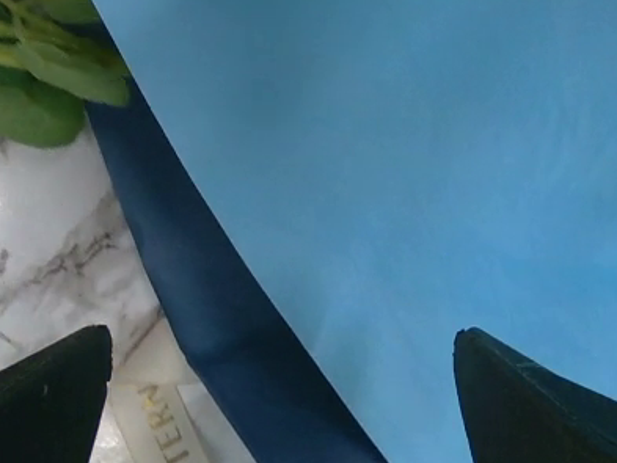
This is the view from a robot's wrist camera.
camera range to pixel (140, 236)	21.4cm
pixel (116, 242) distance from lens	21.6cm
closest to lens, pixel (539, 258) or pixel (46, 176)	Pixel (46, 176)
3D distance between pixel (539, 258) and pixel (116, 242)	16.0cm
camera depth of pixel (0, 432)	9.5cm
